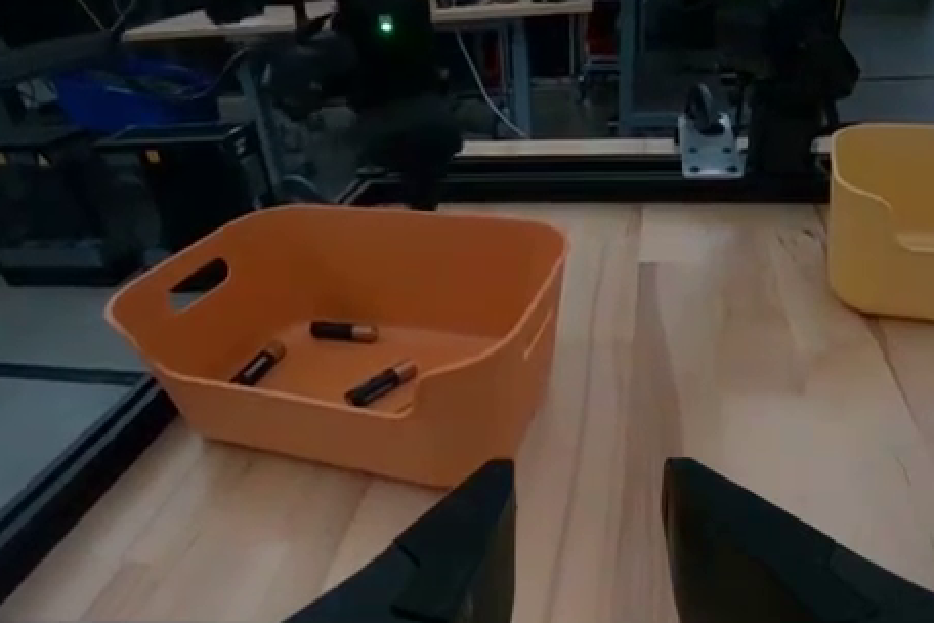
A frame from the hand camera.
How far is it from the fingertips to the orange bin at (447, 277)?
(1) 28.1 cm
(2) 58.4 cm
(1)
How far is it from the fingertips to the small dark battery at (392, 374)?
(1) 27.3 cm
(2) 13.3 cm
(3) 56.0 cm
(1)
